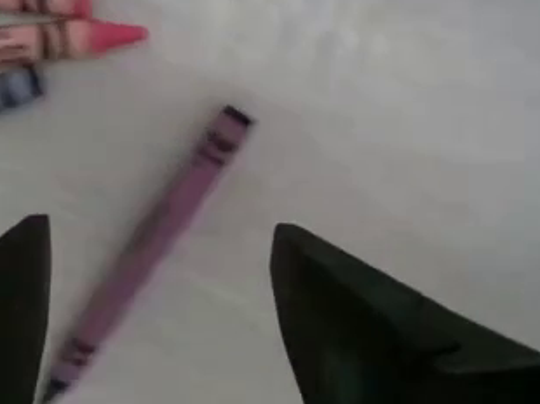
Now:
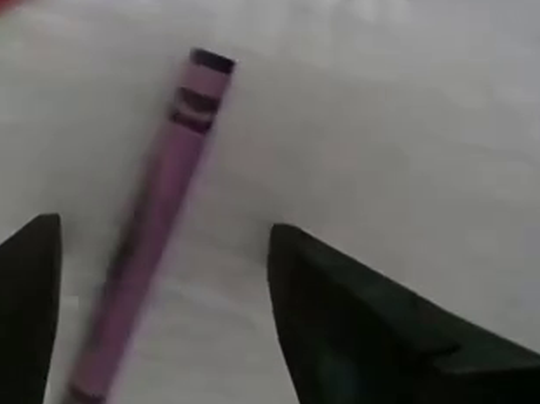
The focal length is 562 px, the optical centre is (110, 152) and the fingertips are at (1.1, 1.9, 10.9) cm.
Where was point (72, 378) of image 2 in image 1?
[72, 329]
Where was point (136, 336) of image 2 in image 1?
[135, 304]
